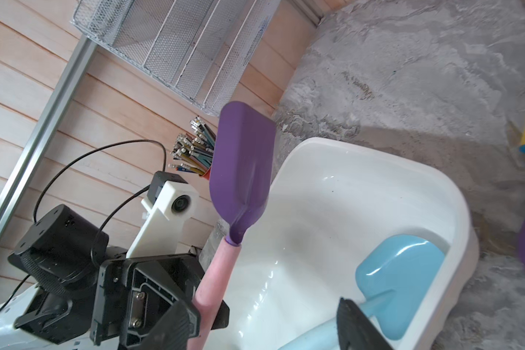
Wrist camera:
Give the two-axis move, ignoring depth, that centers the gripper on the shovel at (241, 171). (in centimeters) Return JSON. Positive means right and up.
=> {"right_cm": -1.9, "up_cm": 0.9}
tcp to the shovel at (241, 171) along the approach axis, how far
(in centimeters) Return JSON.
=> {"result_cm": 9.9}
